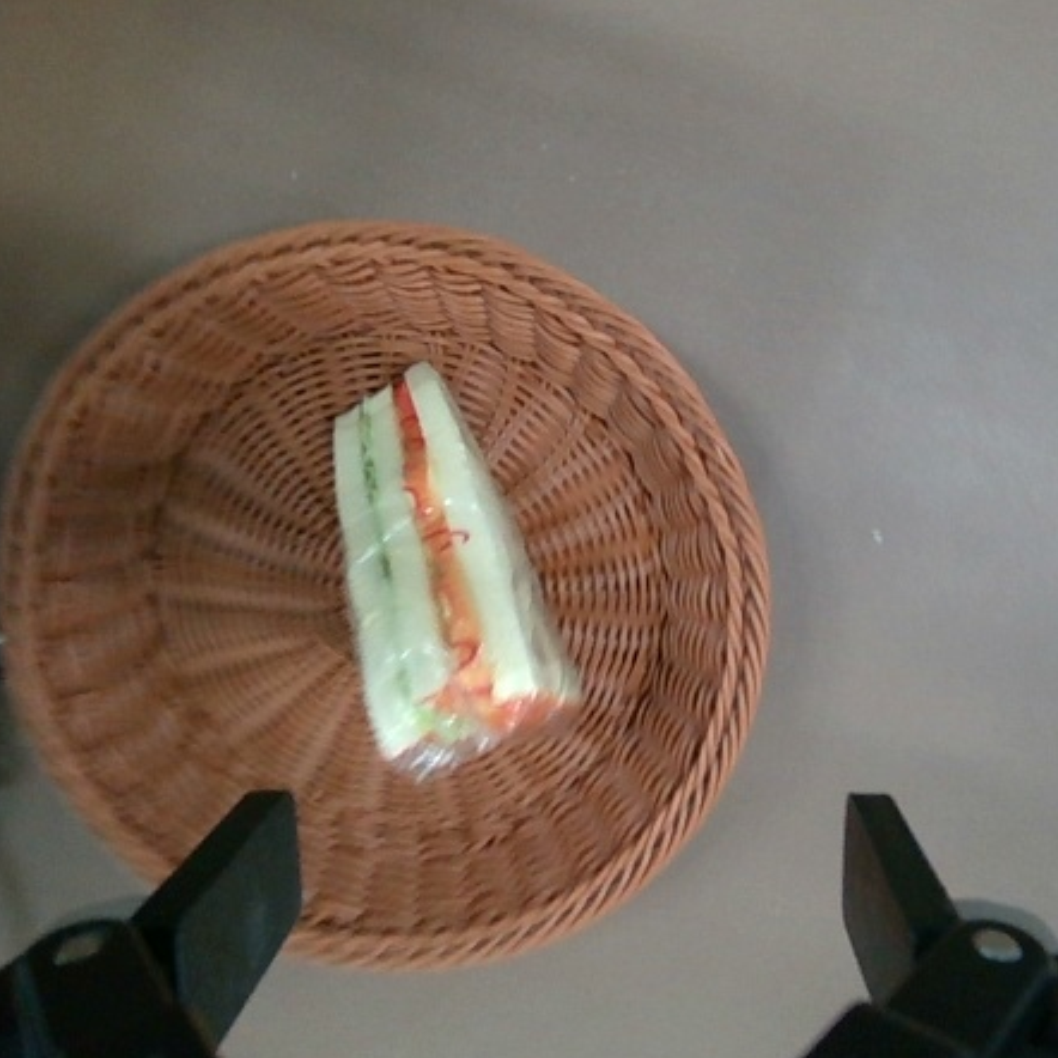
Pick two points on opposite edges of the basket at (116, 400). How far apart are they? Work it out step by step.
True span: about 28.9 cm
Edges: (34, 416), (734, 761)
Span in pixels = sqrt((734 - 34)^2 + (761 - 416)^2) = 780 px
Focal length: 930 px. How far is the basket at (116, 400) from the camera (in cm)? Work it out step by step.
Distance = focal length * true span / span in pixels = 930 * 28.9 / 780 = 34.5 cm
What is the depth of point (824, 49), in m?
0.37
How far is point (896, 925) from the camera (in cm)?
11.5
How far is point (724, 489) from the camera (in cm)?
34.1
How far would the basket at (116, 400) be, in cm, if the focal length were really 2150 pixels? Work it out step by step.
Distance = focal length * true span / span in pixels = 2150 * 28.9 / 780 = 79.7 cm
